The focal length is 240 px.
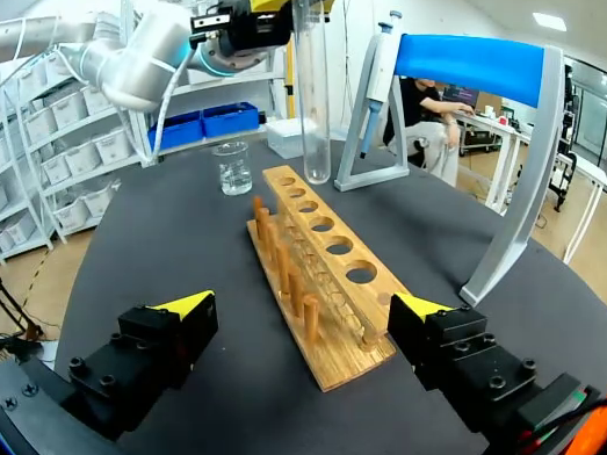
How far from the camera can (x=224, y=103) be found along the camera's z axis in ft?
6.60

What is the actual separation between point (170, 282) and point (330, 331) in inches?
7.80

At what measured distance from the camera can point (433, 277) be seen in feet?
0.82

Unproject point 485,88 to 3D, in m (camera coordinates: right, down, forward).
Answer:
(0.188, -0.137, 0.168)

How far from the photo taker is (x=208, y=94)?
1.90m

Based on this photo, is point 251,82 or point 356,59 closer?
point 251,82

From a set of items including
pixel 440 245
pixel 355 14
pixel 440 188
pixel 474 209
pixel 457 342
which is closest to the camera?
pixel 457 342

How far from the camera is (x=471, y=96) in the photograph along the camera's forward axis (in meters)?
1.45

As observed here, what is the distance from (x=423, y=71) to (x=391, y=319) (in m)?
0.29

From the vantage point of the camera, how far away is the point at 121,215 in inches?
15.53

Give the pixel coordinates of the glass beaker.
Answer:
[232, 166]

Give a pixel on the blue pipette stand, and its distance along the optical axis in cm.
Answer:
(485, 60), 15.4 cm

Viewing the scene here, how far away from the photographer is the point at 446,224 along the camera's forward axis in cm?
32.7

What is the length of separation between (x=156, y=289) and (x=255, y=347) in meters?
0.15

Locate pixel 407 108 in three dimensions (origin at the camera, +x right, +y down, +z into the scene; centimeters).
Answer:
(70.8, -78.9, 140.1)

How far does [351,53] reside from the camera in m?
2.13

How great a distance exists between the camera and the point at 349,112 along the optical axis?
99.02 inches

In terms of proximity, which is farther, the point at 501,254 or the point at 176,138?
the point at 176,138

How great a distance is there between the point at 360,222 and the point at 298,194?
129mm
